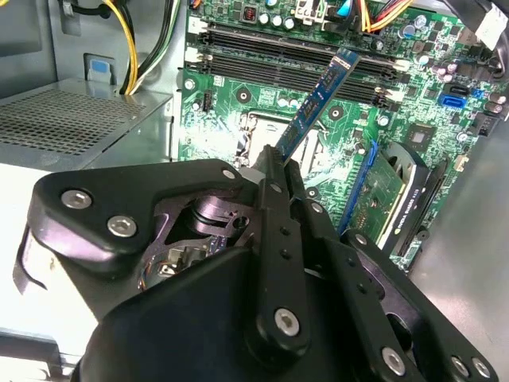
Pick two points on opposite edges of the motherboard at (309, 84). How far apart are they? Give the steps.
True size ≈ 24.7 cm
Edge pixels: (187, 24), (466, 162)
Apparent size = √((466 - 187)² + (162 - 24)²) = 311 px
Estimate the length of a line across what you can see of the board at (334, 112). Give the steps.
True size ≈ 23.4 cm
Edge pixels: (182, 104), (474, 121)
Apparent size = √((474 - 182)² + (121 - 104)²) = 292 px
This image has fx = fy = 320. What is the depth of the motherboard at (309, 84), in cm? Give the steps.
Depth = focal length × true size / apparent size = 320 × 24.7 / 311 = 25.4 cm
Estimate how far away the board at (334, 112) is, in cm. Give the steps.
Depth = focal length × true size / apparent size = 320 × 23.4 / 292 = 25.6 cm
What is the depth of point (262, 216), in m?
0.103
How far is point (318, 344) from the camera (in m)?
0.073
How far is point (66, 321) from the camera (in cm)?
6.7
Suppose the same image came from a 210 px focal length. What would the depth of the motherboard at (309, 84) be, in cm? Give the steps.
Depth = focal length × true size / apparent size = 210 × 24.7 / 311 = 16.7 cm
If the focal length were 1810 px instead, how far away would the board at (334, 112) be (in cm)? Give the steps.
Depth = focal length × true size / apparent size = 1810 × 23.4 / 292 = 145.0 cm
